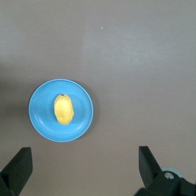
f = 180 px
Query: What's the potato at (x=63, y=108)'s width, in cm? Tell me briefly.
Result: My estimate is 5.5 centimetres.
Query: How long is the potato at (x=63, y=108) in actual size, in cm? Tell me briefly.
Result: I make the potato at (x=63, y=108) about 9.1 centimetres.
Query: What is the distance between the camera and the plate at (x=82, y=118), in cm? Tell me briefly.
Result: It's about 57.6 centimetres away.
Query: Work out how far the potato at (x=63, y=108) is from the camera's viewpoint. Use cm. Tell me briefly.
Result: The potato at (x=63, y=108) sits about 51.6 centimetres away.
